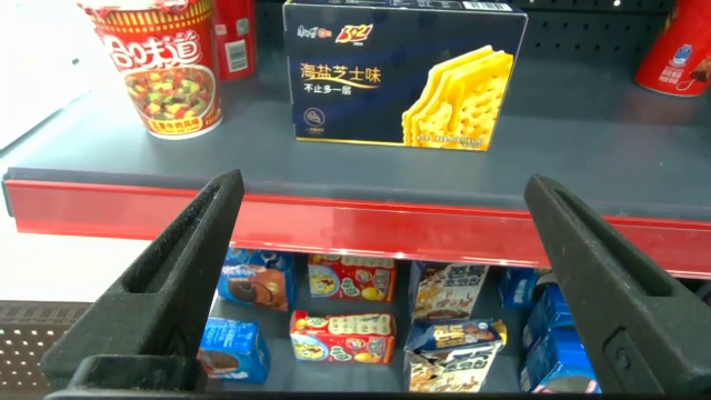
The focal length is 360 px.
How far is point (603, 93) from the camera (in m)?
0.372
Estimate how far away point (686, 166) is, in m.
0.277
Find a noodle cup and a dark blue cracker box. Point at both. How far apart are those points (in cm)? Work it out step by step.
Noodle cup: pixel (160, 67), depth: about 25.1 cm
Dark blue cracker box: pixel (403, 75), depth: about 24.7 cm
Difference across the image: about 16.8 cm
Depth difference = 25.1 - 24.7 = 0.4 cm
Distance = sqrt(difference across the image^2 + depth difference^2) = sqrt(16.8^2 + 0.4^2) = 16.8 cm
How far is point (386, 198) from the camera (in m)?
0.240
